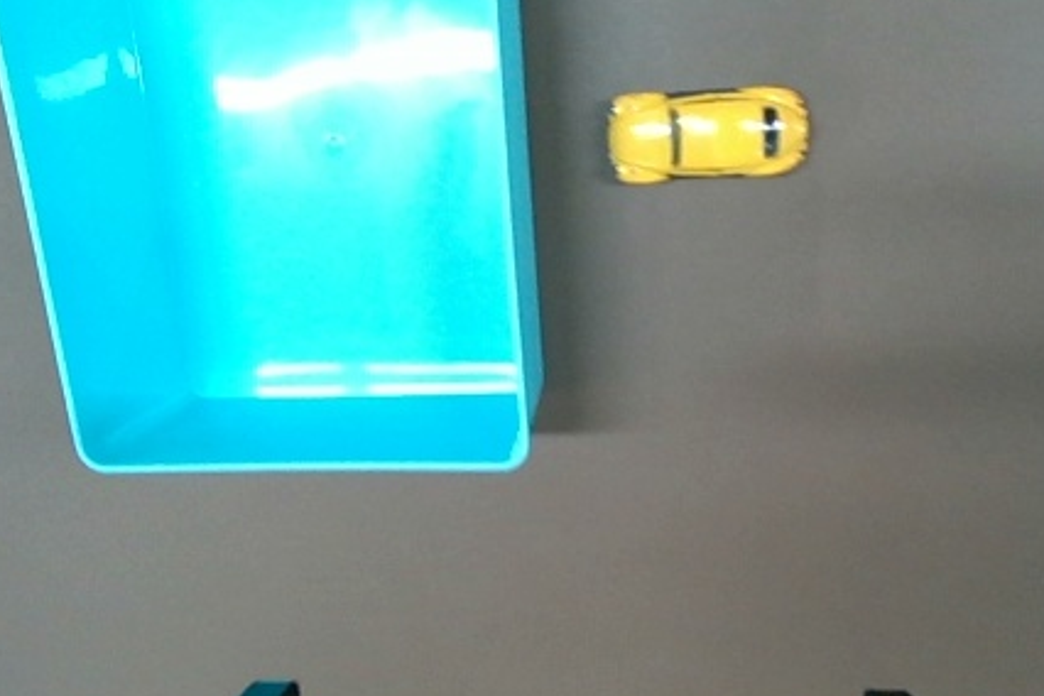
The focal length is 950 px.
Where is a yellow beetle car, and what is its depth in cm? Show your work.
Position in the image: (709, 131)
Edges: (608, 140), (806, 129)
Apparent size = √((806 - 608)² + (140 - 129)²) = 198 px
Actual size ≈ 10.3 cm
Distance = focal length × actual size / apparent size = 950 × 10.3 / 198 = 49.4 cm
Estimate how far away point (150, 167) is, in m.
0.538
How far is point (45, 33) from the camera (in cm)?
45.9
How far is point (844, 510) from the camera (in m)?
0.585
